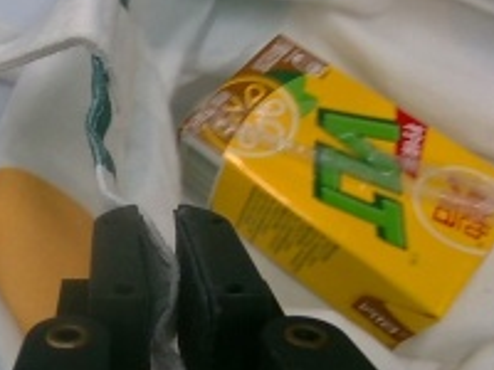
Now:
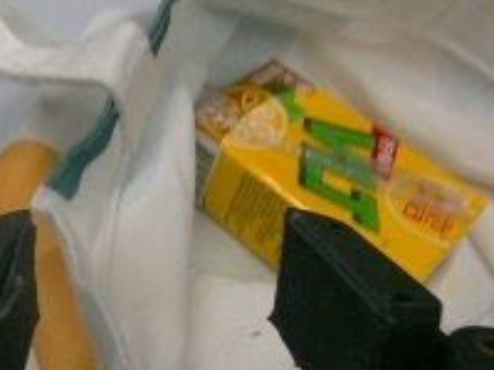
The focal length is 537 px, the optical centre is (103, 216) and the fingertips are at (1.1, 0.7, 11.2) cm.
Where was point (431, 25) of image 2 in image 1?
out of view
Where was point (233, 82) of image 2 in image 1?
[232, 73]
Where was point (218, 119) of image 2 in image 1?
[219, 123]
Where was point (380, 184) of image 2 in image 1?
[407, 184]
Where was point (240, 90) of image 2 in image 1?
[242, 81]
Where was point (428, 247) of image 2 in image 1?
[462, 259]
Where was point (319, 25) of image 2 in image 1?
out of view
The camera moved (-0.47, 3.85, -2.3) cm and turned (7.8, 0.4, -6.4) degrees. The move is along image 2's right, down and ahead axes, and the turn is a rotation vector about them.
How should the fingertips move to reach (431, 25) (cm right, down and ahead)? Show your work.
Match in image 1: out of view, so can't triangulate
Depth: about 24.7 cm
Right of the camera: about 15.2 cm
Down from the camera: about -8.9 cm
From the fingertips = (right, down, depth) - fingertips = (15.2, -8.9, 24.7) - (1.1, 0.7, 11.2) = (14.1, -9.6, 13.5) cm
Between the fingers? no
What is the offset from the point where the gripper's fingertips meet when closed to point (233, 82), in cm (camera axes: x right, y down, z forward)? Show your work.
Match in image 1: (232, 73)
Lens distortion: small
Corrected for the turn = (232, 73) rotated by (-7.8, -0.4, 6.4) degrees = (236, 164)
Shift in y = 164 - 82 = 82 px
Pixels from centre = 164 - 216 = -52 px
Depth = (focal length * move down - pixels from centre * move ahead) / shift = (537 * 3.85 - (-52) * (-2.3)) / 82 = (2067.45 - 119.6) / 82 = 1947.85 / 82 = 23.8 cm
Right of the camera = (x - centre x) * depth / focal length = (233 - 103) * 23.8 / 537 = 5.8 cm
Down from the camera = (y - centre y) * depth / focal length = (82 - 216) * 23.8 / 537 = -5.9 cm
From the fingertips = (right, down, depth) - fingertips = (5.8, -5.9, 23.8) - (1.1, 0.7, 11.2) = (4.7, -6.6, 12.6) cm
Between the fingers? no
